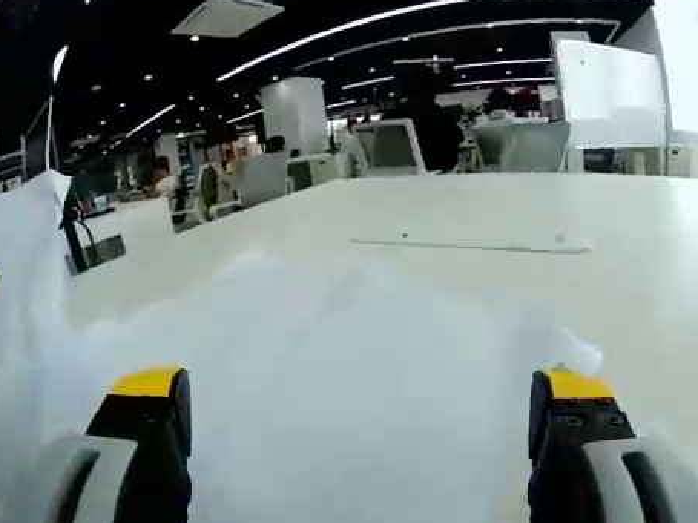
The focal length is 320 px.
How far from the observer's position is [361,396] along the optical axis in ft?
0.557

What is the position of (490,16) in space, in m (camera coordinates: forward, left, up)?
(3.515, -2.158, 3.703)

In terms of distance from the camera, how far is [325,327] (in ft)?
0.799

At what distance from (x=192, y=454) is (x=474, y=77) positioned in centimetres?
584.9

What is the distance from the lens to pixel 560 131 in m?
0.821

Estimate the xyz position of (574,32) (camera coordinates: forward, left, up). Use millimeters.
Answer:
(3297, -3719, 3652)

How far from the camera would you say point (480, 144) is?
2.041 meters

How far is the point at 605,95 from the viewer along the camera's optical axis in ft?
3.862

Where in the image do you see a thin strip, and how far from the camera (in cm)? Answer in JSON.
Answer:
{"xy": [474, 246], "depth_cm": 34.8}

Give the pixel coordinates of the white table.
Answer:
[697, 272]

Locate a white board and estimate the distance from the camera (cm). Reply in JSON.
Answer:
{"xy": [608, 92], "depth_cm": 116.5}

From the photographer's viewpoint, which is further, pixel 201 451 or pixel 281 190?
pixel 281 190

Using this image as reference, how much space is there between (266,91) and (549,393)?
577.8 cm

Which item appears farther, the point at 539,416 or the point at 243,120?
the point at 243,120

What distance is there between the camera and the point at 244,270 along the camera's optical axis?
383 millimetres

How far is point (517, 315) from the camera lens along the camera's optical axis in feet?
0.694

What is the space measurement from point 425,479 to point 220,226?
657 millimetres

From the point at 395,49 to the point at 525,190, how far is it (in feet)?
17.316

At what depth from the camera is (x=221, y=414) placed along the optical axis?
6.39 inches
